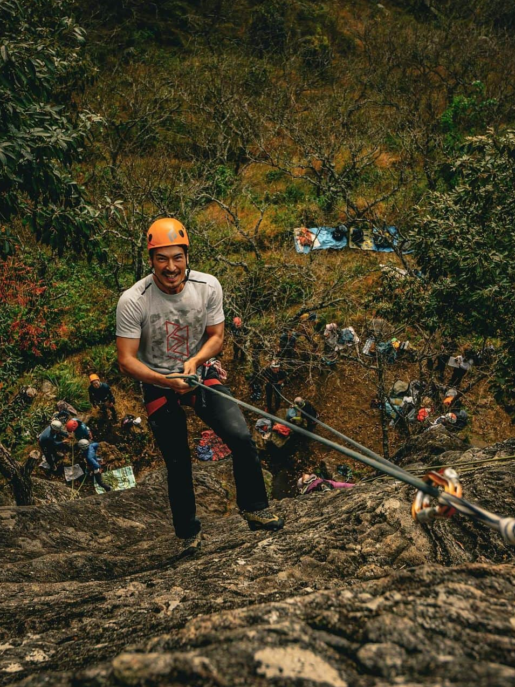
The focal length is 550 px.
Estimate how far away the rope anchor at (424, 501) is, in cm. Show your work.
Edges: (431, 471), (430, 521)
Real size: about 19.8 cm
Size in pixels = sqrt((431 - 430)^2 + (521 - 471)^2) = 50 px
Depth = focal length * real size / size in pixels = 550 * 19.8 / 50 = 217.8 cm
